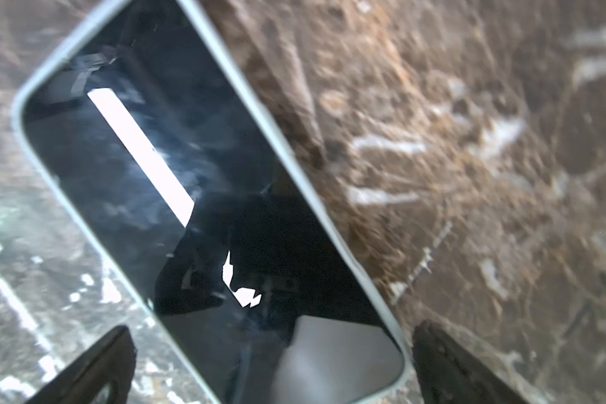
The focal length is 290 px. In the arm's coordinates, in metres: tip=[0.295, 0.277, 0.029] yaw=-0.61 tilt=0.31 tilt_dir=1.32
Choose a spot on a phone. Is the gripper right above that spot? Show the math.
Phone: at (155, 144)
Where the gripper would land: (275, 311)
Gap right in the picture ≈ -0.040 m
Gap up in the picture ≈ 0.059 m
Picture right, in the arm's axes = (cos(yaw), sin(yaw)) = (cos(-0.61), sin(-0.61)) = (0.820, -0.573)
Picture up, in the arm's axes = (-sin(yaw), cos(yaw)) = (0.573, 0.820)
Move = gap right × picture right + gap up × picture up = -0.040 × (0.820, -0.573) + 0.059 × (0.573, 0.820) = (0.001, 0.071) m
Target = tip + move = (0.295, 0.277) + (0.001, 0.071) = (0.296, 0.348) m
Distance to move = √(0.001² + 0.071²) = 0.071 m
Lined up (within 0.02 m)? 0.071 ≥ 0.02, so no
